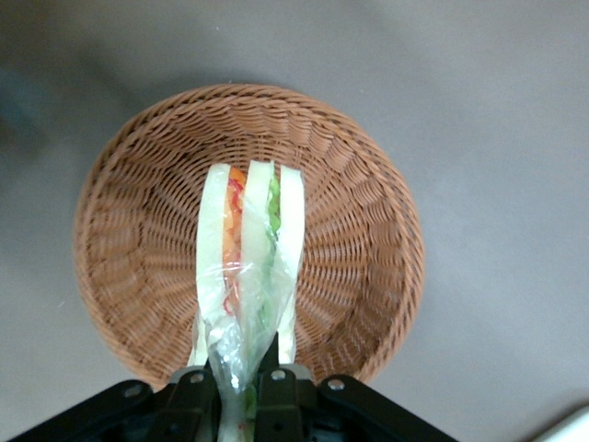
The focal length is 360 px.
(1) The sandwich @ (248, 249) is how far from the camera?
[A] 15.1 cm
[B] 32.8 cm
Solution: A
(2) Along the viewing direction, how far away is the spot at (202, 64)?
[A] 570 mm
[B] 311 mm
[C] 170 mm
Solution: B
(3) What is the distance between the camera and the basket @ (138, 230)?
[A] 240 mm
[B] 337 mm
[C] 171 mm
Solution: B
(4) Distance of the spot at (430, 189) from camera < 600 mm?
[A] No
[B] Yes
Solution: B
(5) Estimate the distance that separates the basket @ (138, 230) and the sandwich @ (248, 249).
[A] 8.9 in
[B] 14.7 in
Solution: A
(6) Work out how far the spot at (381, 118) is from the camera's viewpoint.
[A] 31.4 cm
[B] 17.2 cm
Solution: A
